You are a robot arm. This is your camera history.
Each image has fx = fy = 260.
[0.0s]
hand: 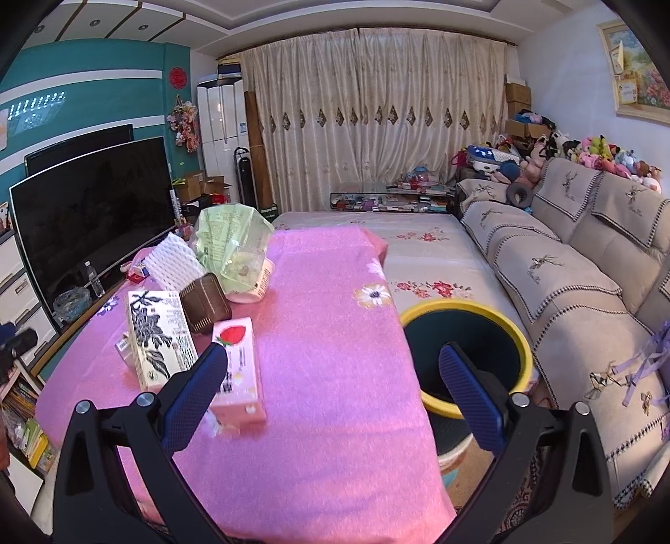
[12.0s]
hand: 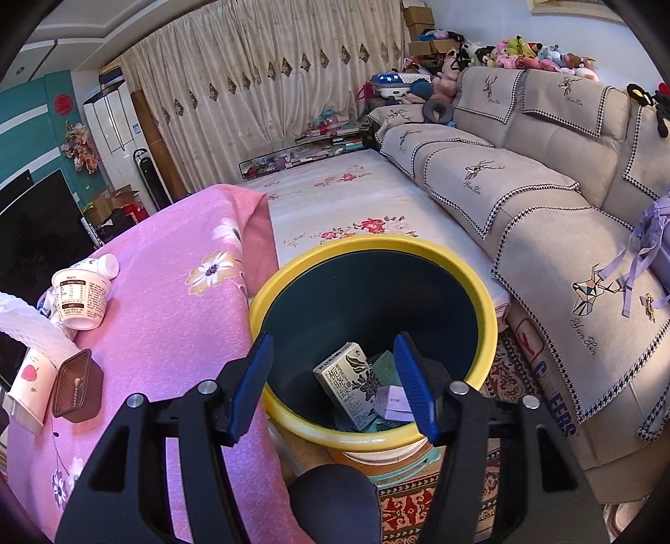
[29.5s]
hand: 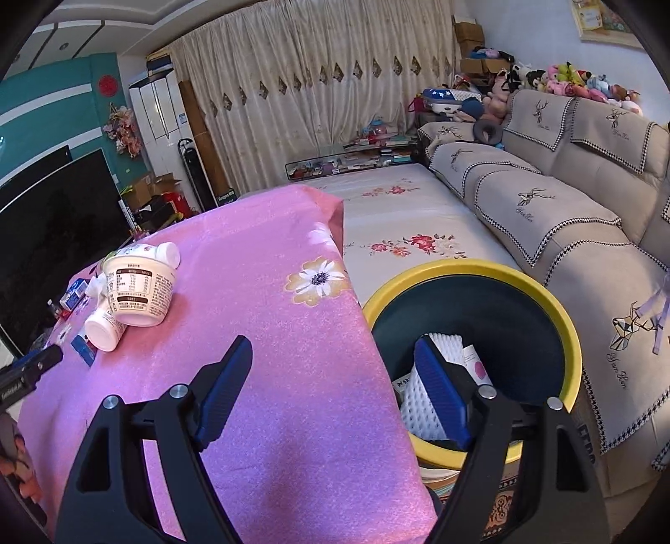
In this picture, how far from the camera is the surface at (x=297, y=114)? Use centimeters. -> 236.0cm
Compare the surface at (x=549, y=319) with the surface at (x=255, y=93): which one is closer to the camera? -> the surface at (x=549, y=319)
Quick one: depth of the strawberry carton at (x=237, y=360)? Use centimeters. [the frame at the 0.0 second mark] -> 24.3cm
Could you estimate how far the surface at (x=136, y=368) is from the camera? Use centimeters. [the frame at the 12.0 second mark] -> 16.8cm
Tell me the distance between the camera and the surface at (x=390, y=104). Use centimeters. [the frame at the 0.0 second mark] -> 230.3cm
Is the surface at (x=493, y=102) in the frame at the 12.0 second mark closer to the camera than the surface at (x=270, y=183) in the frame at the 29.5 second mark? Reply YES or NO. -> YES
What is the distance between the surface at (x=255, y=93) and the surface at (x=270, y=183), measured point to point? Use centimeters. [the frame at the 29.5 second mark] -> 107.1cm
